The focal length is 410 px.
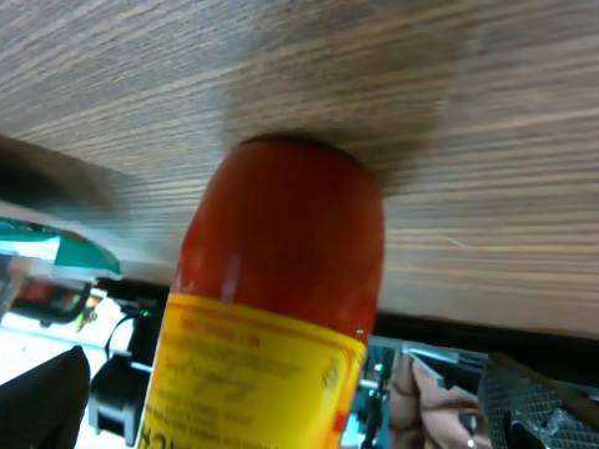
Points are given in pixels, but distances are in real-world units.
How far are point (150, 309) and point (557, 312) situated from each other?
42.9cm

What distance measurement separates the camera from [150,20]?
3.33 inches

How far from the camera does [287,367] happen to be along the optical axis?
92mm

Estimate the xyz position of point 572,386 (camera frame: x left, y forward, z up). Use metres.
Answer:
(-0.163, 0.246, -0.097)

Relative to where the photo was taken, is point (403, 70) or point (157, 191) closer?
point (403, 70)

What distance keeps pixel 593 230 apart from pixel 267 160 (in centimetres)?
10.1

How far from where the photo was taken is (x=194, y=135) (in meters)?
0.127

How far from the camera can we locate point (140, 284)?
0.528 metres

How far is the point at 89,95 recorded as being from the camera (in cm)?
11.8

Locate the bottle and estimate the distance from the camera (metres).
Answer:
(282, 311), 0.094 metres

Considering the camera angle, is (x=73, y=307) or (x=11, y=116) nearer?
(x=11, y=116)

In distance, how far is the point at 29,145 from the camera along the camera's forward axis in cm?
16.6

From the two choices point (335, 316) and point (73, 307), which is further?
point (73, 307)

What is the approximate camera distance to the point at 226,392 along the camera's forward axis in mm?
90

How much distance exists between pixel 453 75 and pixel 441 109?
10 mm

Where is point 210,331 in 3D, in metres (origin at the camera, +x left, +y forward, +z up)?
(0.021, 0.095, -0.025)

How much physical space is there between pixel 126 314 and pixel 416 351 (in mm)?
378

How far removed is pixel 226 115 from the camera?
0.112 m
